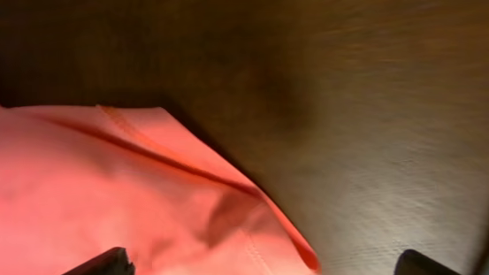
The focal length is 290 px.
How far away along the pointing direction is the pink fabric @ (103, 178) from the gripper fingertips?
4.7cm.
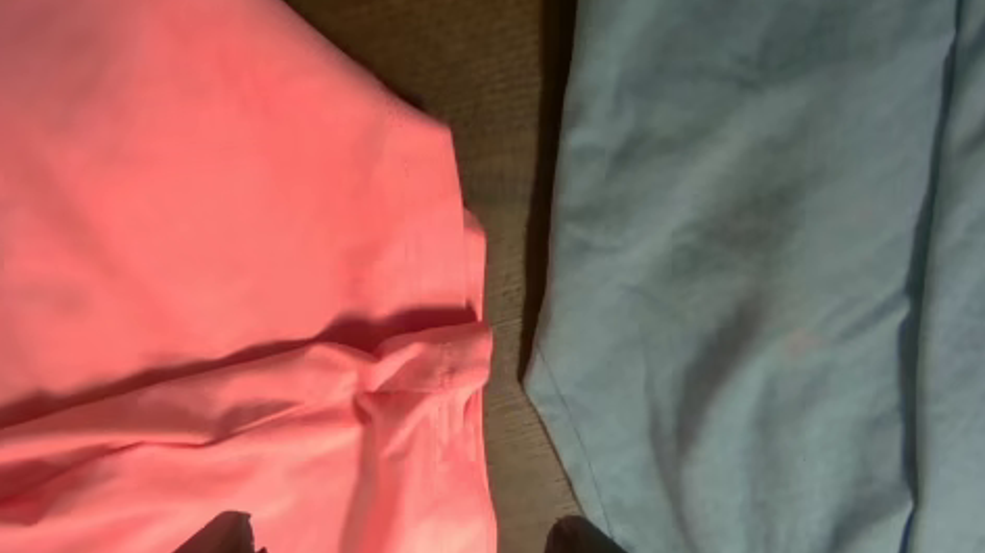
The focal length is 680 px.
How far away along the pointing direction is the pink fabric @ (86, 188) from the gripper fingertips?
12.5cm.
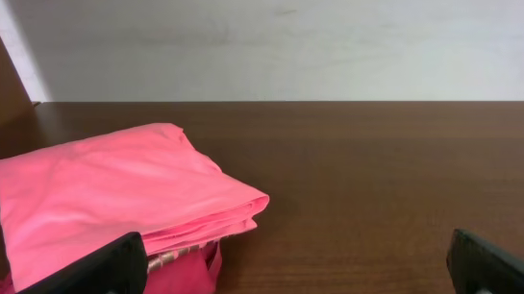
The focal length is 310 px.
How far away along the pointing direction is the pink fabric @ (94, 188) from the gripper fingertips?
14.6cm.
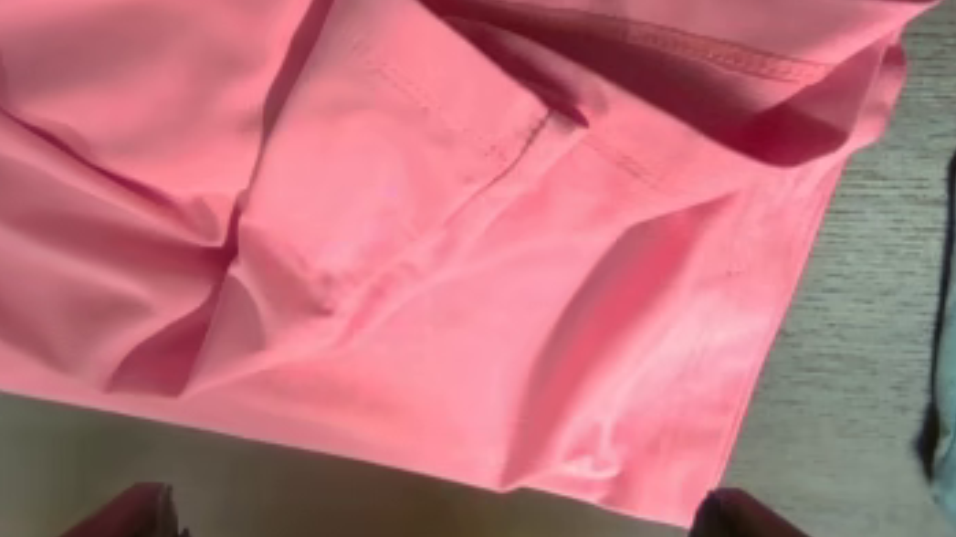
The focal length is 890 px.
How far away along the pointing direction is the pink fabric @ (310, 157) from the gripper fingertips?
11.8cm.
